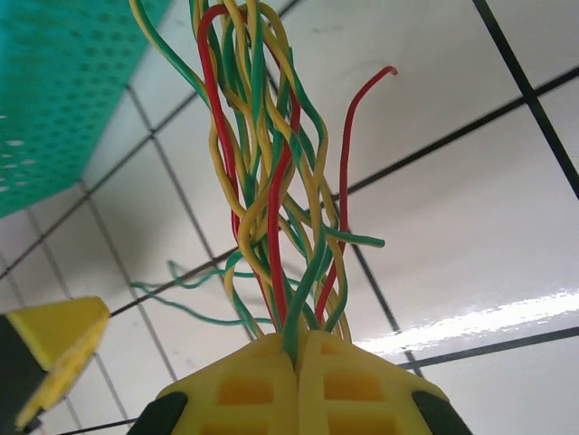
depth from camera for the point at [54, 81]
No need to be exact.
19cm.

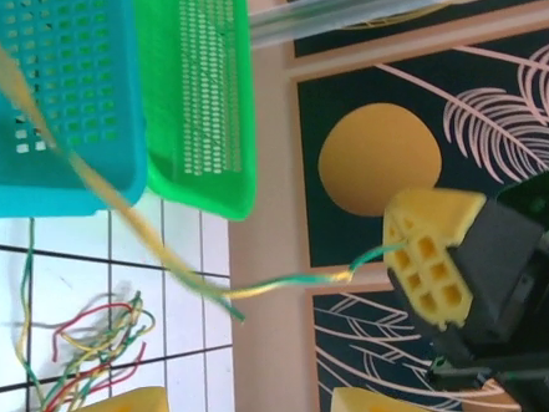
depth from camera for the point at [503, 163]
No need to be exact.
71cm.

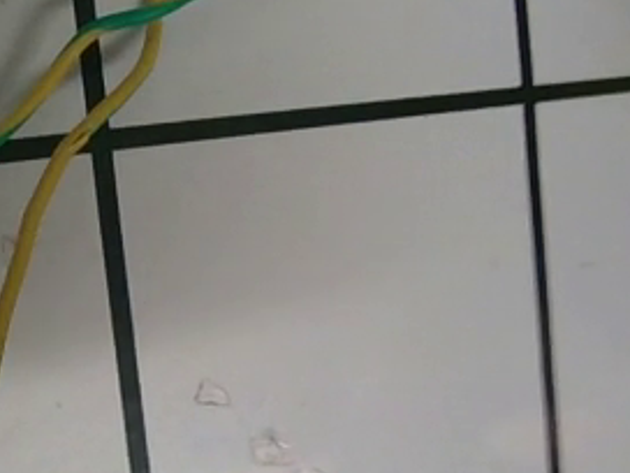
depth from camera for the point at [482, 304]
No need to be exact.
21cm.

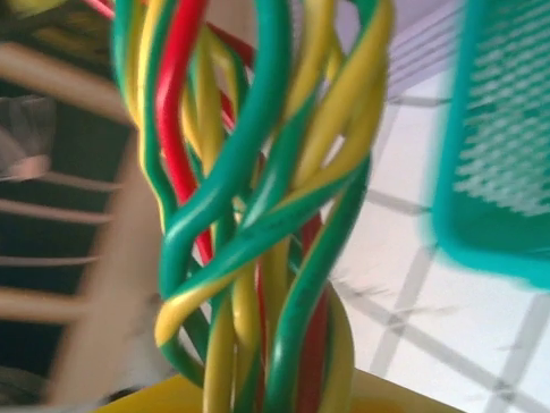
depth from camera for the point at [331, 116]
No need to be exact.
6cm.

